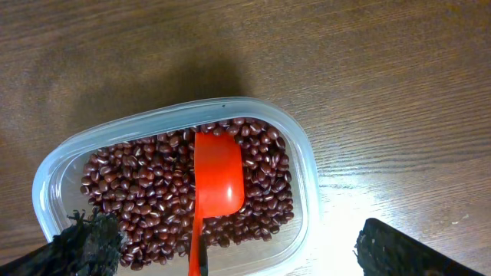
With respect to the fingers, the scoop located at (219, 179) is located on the left.
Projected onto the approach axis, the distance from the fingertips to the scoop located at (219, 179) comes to 5 centimeters.
